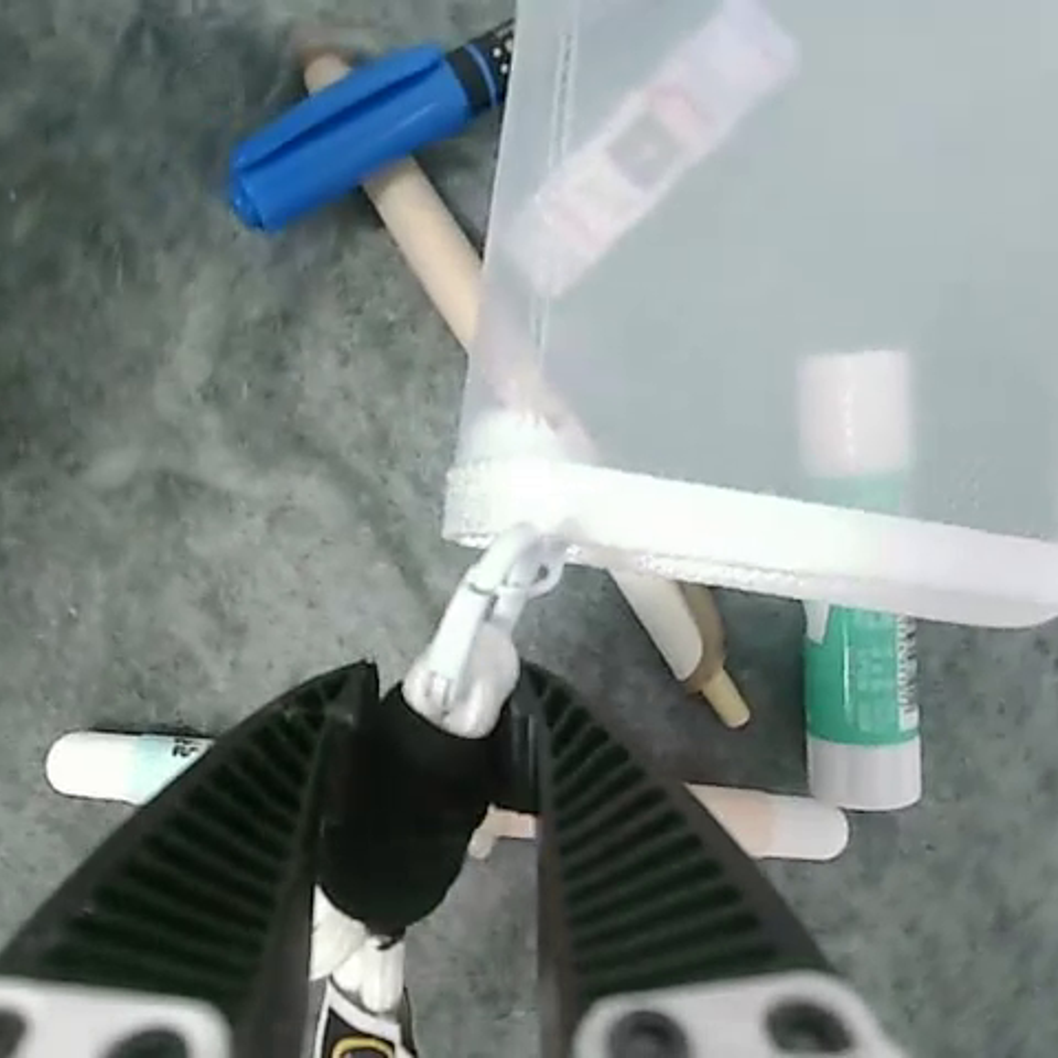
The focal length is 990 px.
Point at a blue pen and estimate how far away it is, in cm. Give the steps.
Position in the image: (366, 135)
Edges: (228, 196), (511, 43)
Span in pixels = sqrt((511 - 228)^2 + (196 - 43)^2) = 322 px
Physical span: about 5.7 cm
Depth = focal length * physical span / span in pixels = 990 * 5.7 / 322 = 17.5 cm
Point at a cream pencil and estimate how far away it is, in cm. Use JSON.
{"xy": [763, 823], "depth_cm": 18.4}
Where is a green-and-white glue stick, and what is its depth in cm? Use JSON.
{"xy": [862, 715], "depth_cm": 17.8}
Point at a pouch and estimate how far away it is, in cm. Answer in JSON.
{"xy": [805, 243], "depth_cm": 18.4}
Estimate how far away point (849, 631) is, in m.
0.177
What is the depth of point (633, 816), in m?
0.102
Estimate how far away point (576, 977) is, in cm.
8.3
